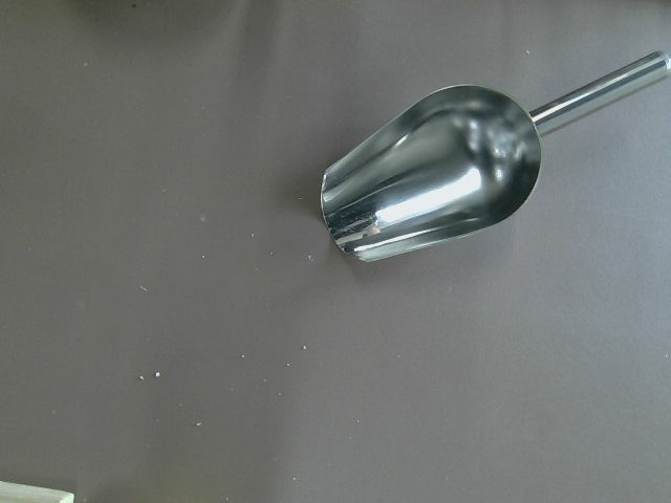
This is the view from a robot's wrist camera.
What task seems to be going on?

Possibly picking up a metal scoop

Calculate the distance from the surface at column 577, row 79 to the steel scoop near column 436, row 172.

About 13.6 cm

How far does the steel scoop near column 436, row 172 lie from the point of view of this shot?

About 33.2 cm

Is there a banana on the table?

No, there is no banana on the table.

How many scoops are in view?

There is one scoop in view.

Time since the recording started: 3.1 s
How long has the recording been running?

3.1 seconds

